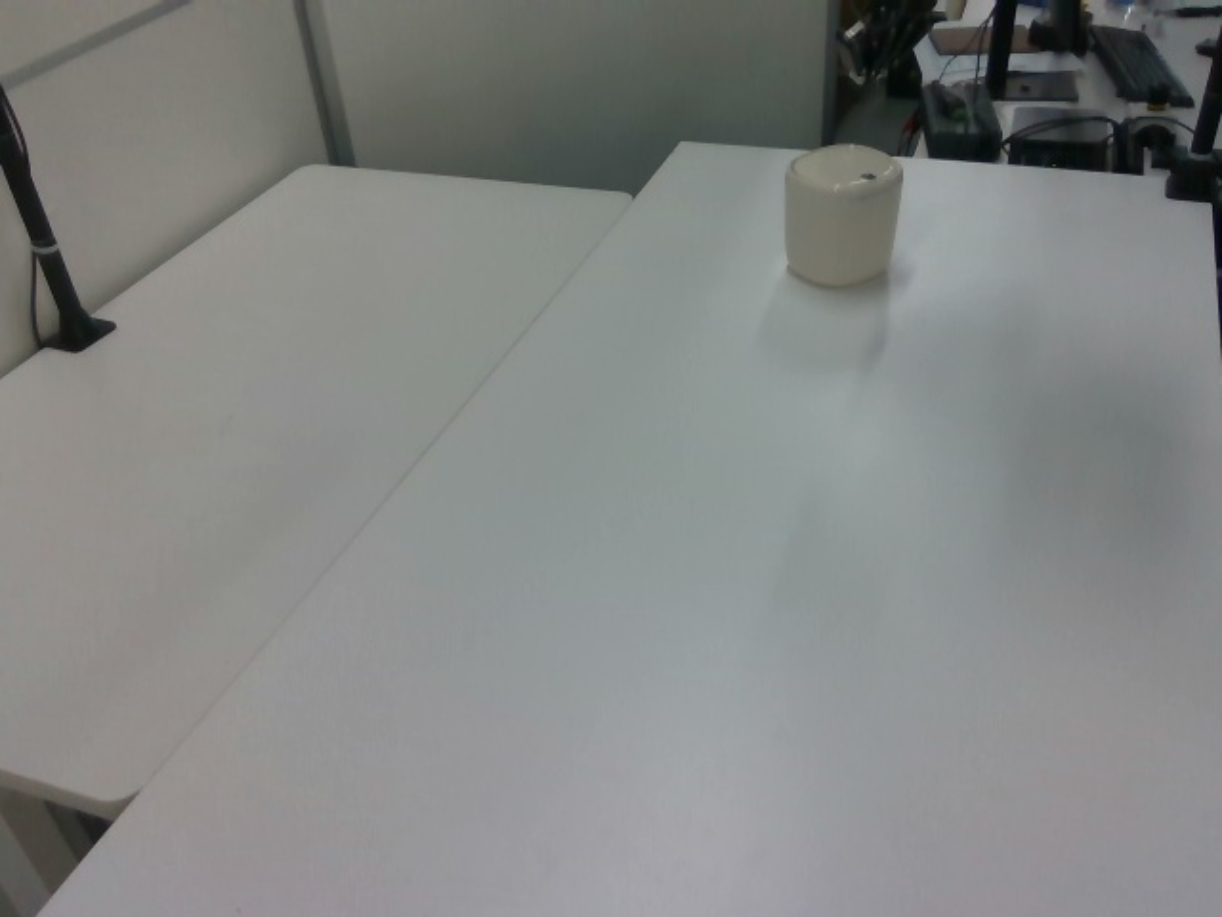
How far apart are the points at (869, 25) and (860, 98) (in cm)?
10.3
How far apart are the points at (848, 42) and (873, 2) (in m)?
0.044
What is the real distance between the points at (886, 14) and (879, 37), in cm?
2.8
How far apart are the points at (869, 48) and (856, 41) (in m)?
0.045
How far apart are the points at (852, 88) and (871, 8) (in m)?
0.106
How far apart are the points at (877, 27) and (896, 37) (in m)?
0.040
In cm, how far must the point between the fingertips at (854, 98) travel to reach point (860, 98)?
1.6
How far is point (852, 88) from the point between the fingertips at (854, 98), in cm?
2.2
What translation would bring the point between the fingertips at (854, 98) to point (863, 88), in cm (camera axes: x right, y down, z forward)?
0.5, -0.3, -2.5
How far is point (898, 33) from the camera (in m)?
1.227
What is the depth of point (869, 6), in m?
1.189
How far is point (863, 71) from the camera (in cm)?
124.6
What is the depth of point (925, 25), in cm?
124.9
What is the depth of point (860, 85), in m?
1.272
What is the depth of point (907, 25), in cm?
121.5
